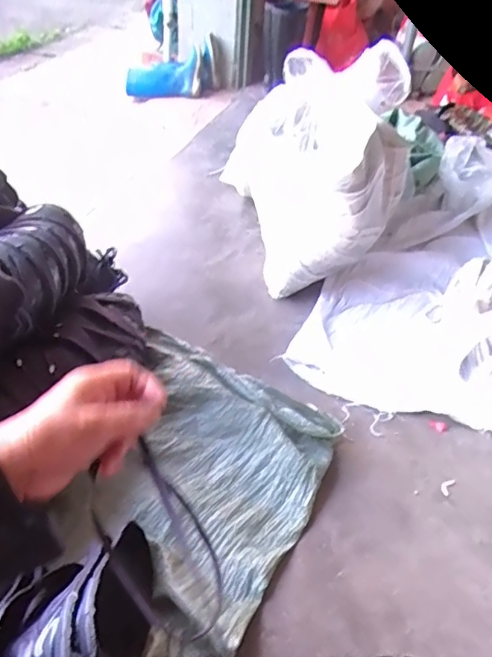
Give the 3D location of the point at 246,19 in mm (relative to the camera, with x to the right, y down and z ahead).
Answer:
(2, -1377, 2288)

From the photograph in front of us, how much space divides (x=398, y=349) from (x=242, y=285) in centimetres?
40.4

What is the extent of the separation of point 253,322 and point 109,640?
2.289 feet

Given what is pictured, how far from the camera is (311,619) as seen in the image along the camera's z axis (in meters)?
0.725

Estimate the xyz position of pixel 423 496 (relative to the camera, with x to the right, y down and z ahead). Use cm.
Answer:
(30.5, 29.0, 88.5)

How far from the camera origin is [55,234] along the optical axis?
86.3 centimetres

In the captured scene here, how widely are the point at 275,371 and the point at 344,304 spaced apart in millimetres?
284

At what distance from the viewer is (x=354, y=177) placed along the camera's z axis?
114.3 cm

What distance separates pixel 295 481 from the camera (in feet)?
2.827

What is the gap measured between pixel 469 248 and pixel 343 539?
100.2 cm

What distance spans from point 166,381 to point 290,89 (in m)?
0.832

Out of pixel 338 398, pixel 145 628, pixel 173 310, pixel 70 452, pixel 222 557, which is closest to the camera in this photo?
pixel 70 452

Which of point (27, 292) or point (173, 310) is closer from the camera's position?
point (27, 292)

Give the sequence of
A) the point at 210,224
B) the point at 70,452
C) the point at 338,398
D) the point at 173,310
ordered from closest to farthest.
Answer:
the point at 70,452 → the point at 338,398 → the point at 173,310 → the point at 210,224

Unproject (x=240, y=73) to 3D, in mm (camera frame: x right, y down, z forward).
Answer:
(-27, -1208, 2436)

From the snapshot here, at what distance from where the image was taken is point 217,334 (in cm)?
114.5

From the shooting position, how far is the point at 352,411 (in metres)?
1.012

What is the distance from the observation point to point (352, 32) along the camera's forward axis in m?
2.440

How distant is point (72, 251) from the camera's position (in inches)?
34.90

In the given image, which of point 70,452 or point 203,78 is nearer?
point 70,452

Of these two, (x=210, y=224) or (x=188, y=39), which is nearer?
(x=210, y=224)

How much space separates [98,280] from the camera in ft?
3.479

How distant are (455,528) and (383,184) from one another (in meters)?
0.778
